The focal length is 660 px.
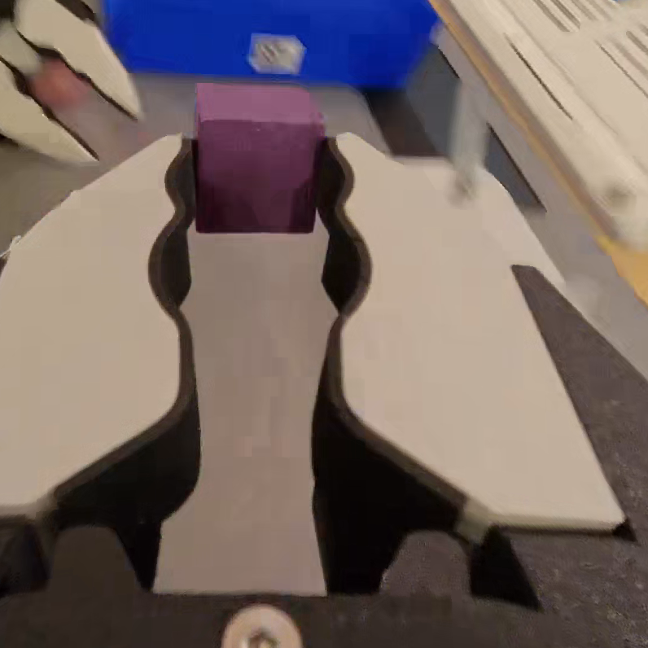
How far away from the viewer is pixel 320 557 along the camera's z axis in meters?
0.35

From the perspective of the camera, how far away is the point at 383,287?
0.297ft

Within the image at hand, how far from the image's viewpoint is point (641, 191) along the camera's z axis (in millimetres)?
291

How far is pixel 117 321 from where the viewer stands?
8.2 cm

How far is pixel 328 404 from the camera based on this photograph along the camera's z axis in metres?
0.08

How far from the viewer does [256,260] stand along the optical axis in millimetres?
441

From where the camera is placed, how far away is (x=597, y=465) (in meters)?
0.07

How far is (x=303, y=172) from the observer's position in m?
0.13
